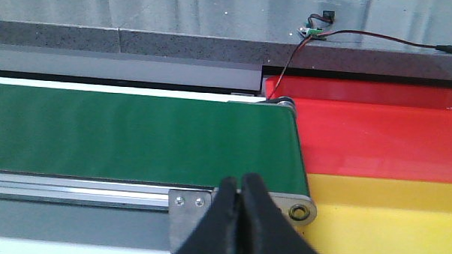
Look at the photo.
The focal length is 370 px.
(1) Which side should I shove the red plastic tray at <365, 129> from, right or left, so it slides out of the frame across the closer side edge?
Solution: left
(2) If the green conveyor belt at <58, 131> were moved farther out on its current side of the gripper, which way would it go in the image, right or left?
Solution: left
(3) To come at the green conveyor belt at <58, 131> from its side facing the gripper, should you approach it from its right or left, in the camera's view?
Solution: right
(4) Is the adjoining yellow plastic tray at <397, 235> closer to the image's left edge than to its right edge?
Solution: no
